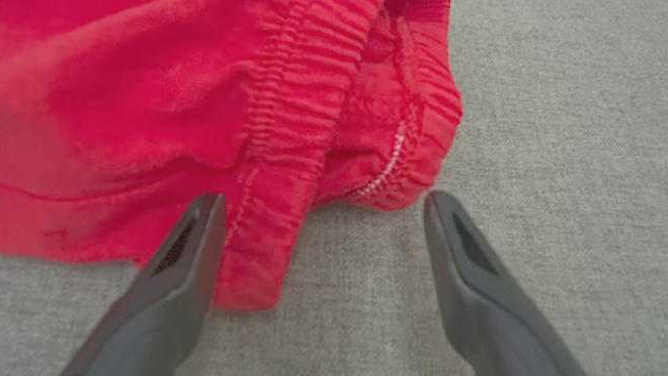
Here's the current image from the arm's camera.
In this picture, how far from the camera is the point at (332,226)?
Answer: 0.125 metres
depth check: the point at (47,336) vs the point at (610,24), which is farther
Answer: the point at (610,24)
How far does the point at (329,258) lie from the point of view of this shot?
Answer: 0.120 metres
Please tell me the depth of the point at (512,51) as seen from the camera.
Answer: 0.175 metres
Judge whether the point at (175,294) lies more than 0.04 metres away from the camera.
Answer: yep
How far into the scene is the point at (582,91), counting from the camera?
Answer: 0.167 metres
